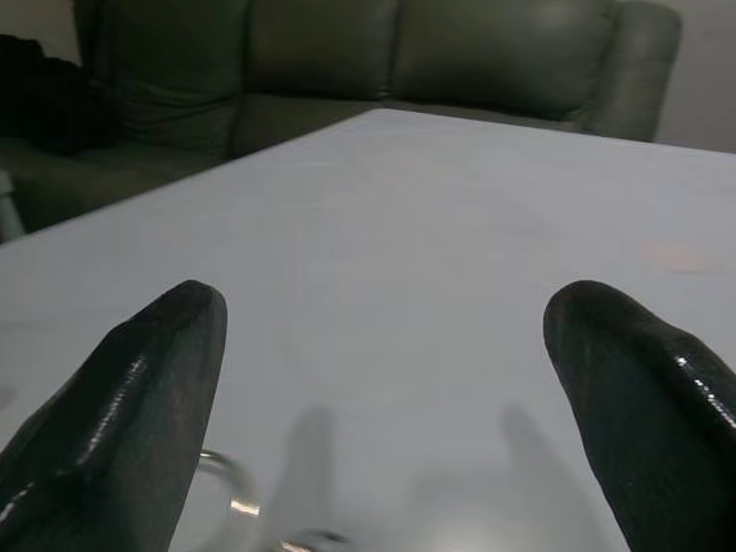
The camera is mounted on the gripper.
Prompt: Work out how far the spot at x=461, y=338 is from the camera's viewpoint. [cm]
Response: 26.0

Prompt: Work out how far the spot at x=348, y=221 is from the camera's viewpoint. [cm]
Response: 39.2

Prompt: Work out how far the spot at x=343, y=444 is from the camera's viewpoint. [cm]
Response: 19.2

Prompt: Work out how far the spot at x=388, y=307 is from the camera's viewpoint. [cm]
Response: 28.2

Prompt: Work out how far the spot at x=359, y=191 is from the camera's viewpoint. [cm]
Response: 45.5

